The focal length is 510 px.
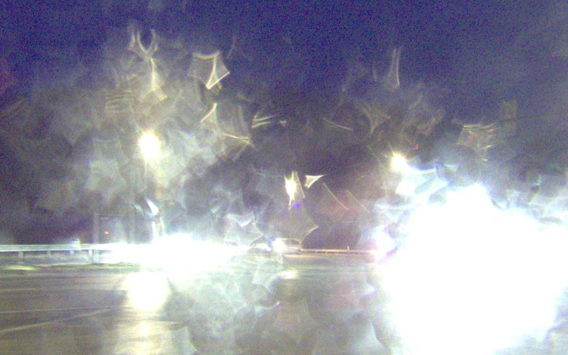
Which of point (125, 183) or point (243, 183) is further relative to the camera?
point (243, 183)

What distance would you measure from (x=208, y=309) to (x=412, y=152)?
89.9 feet

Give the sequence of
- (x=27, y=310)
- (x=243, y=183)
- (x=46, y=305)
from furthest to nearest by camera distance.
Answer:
(x=243, y=183)
(x=46, y=305)
(x=27, y=310)

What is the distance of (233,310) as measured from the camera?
28.6 feet

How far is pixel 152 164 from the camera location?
1878 centimetres

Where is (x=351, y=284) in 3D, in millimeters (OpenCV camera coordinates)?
(1716, 2659, 13346)

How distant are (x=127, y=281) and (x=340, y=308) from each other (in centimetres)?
578

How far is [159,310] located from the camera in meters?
8.40

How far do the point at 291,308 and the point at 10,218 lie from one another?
91.0 feet

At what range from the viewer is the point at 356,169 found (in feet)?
115

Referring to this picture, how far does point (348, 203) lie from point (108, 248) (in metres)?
16.1

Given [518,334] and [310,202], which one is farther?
[310,202]

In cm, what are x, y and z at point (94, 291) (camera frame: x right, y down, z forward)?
(-398, 228, 1030)

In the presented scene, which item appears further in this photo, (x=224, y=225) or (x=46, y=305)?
(x=224, y=225)

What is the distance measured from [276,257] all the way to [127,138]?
9404mm

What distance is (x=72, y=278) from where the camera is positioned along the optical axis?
12559mm

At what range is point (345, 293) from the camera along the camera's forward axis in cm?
1168

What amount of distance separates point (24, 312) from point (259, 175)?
17.1 m

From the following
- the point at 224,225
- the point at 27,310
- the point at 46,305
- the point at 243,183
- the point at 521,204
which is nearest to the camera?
the point at 27,310

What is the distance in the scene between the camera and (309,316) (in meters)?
8.34

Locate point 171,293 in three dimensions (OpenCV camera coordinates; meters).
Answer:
(-2.35, 2.31, 10.39)

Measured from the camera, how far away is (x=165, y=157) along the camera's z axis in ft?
58.7

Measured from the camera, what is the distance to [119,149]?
724 inches
